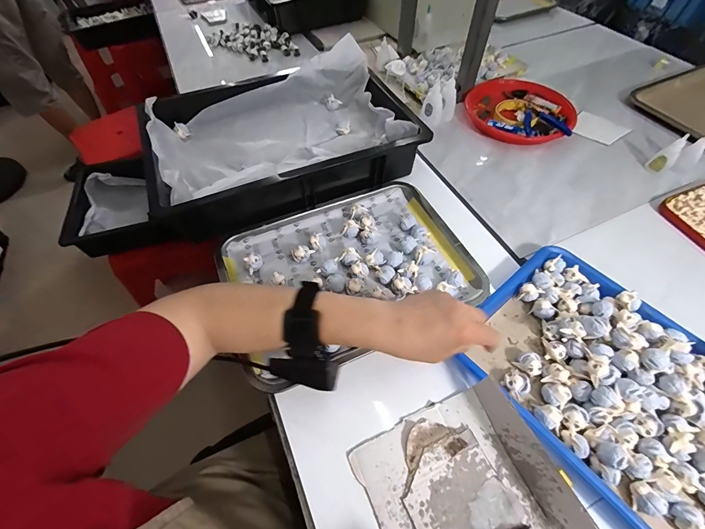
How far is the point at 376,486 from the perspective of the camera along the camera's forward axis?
0.339 meters

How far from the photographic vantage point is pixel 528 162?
61.1cm

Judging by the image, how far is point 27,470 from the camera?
0.164 metres

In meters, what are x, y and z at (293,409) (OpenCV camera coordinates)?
(-0.071, 0.170, 0.383)

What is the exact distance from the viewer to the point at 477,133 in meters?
0.670

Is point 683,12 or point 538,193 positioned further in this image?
point 683,12

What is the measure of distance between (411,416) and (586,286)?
0.971 feet

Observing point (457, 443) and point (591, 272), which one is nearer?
point (457, 443)

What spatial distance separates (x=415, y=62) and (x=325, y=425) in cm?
84.8

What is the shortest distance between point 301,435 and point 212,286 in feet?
0.653

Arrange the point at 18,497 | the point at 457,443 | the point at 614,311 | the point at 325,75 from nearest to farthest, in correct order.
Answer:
the point at 18,497 < the point at 457,443 < the point at 614,311 < the point at 325,75

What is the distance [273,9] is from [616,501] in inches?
51.76

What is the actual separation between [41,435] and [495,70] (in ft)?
3.176

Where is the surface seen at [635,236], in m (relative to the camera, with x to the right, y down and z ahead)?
(0.443, -0.045, 0.522)

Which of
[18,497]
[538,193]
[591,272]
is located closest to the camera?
[18,497]

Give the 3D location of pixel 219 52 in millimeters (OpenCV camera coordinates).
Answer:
(-455, -720, 1082)

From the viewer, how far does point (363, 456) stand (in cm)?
35.5

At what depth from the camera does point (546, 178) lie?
586mm

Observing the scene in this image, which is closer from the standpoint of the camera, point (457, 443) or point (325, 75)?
point (457, 443)

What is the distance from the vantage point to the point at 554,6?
100.2 cm

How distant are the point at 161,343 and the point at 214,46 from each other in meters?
1.203

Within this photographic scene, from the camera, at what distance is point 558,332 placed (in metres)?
0.405

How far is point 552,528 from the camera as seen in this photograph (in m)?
0.320
